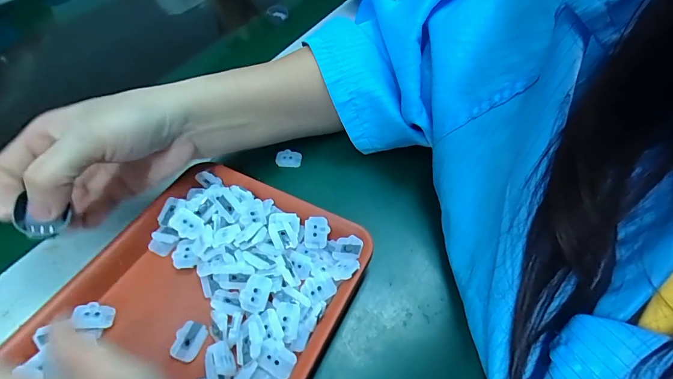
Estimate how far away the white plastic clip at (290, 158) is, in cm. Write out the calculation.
Opposite edges: (275, 158), (302, 158)
Physical size ≈ 2.4 cm
Size in the image = 302 - 275 = 27 px
Focal length ≈ 360 px
Depth = focal length · physical size / size in the image = 360 · 2.4 / 27 = 32.0 cm
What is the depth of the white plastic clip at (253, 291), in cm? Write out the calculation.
Opposite edges: (261, 275), (249, 312)
Physical size ≈ 2.4 cm
Size in the image = √((261 - 249)² + (312 - 275)²) = 39 px
Depth = focal length · physical size / size in the image = 360 · 2.4 / 39 = 22.2 cm
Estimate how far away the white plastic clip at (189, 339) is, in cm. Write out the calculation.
Opposite edges: (198, 322), (179, 361)
Physical size ≈ 2.6 cm
Size in the image = √((198 - 179)² + (361 - 322)²) = 43 px
Depth = focal length · physical size / size in the image = 360 · 2.6 / 43 = 21.8 cm
